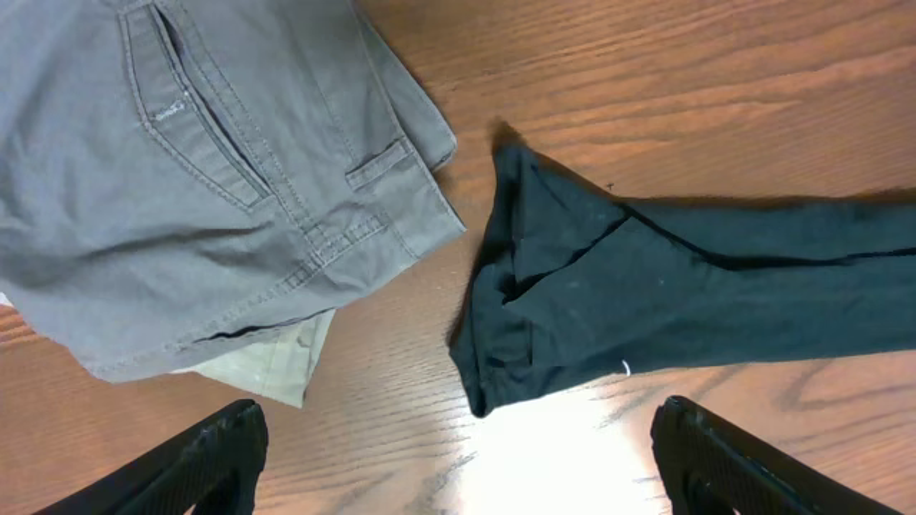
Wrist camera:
What depth does the camera see the dark cloth at pixel (650, 285) at? Give it in centimeters. Answer in JSON. Answer: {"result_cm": 34.3}
How far does the hand need to go straight ahead to be even with the grey garment at pixel (226, 136)? Give it in centimeters. Answer in JSON. Answer: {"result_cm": 18.6}
Which way, up or down in its own camera frame, should the end effector shift to point directly at the grey garment at pixel (226, 136)? Answer in JSON. Answer: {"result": "up"}
